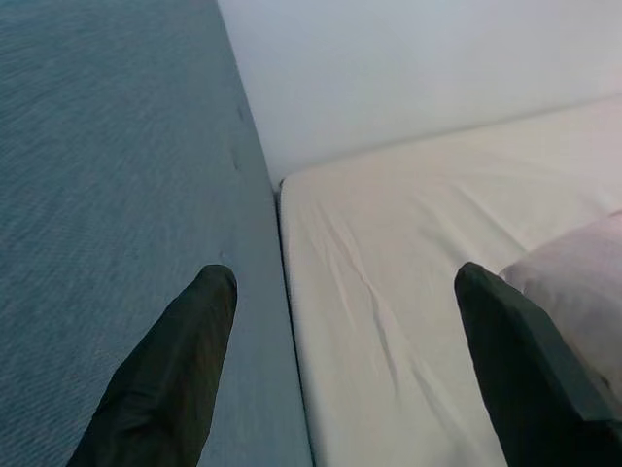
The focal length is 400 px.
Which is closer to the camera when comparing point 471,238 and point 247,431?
point 247,431

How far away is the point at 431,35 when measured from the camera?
33.47 inches

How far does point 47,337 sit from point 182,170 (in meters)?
0.186

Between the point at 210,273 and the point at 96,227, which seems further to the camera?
the point at 96,227

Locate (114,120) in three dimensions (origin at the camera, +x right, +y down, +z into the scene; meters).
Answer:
(-0.100, -0.060, 0.205)

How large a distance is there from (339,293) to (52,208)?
530mm

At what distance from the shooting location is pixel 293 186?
0.909 meters

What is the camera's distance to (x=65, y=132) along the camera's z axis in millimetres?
162

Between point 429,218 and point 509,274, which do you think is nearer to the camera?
point 509,274

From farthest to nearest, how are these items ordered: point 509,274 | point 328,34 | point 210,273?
point 328,34, point 509,274, point 210,273

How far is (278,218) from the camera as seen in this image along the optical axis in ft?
2.779

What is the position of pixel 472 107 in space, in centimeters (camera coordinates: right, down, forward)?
(38.6, -30.8, 95.1)

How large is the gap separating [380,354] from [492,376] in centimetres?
47.9

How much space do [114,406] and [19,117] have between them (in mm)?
124

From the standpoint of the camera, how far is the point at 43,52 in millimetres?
163

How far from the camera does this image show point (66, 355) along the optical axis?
0.425 ft

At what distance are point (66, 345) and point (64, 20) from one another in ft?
0.488

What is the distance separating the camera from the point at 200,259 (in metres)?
0.273

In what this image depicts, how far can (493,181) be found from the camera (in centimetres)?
80.6

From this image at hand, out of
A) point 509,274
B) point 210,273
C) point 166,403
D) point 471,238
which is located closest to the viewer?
point 166,403

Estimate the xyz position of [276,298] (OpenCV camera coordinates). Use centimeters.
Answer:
(-4.7, 8.5, 55.8)

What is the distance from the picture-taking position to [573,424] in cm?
6.0

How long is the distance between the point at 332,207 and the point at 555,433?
0.773 meters
